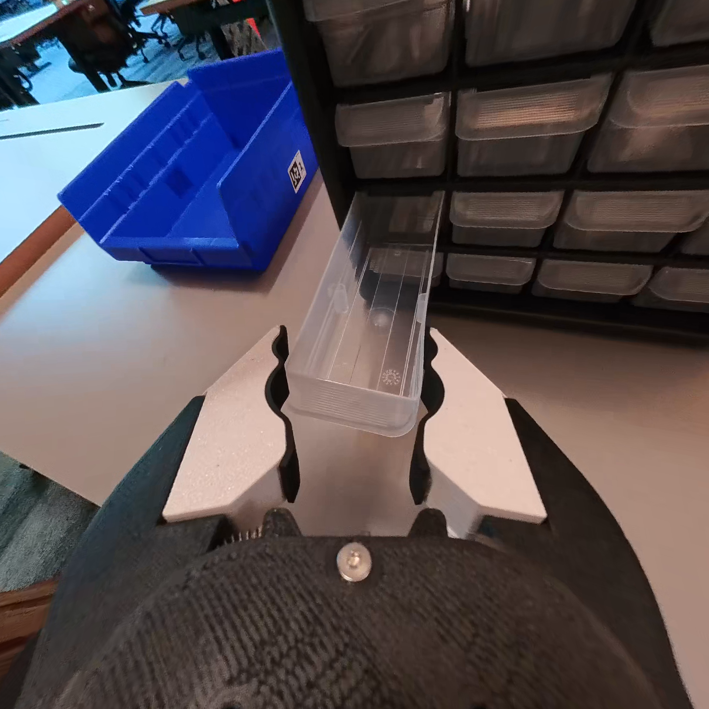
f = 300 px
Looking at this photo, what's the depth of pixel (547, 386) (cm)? 21.0 cm from the camera.
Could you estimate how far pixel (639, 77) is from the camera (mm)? It's roughly 109 mm from the lens.
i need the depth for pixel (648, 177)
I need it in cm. Roughly 13.6 cm from the viewpoint.
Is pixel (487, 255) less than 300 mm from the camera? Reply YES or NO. YES
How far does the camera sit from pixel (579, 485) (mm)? Close to 66 mm.
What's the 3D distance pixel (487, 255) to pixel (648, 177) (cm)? About 7.9 cm apart.
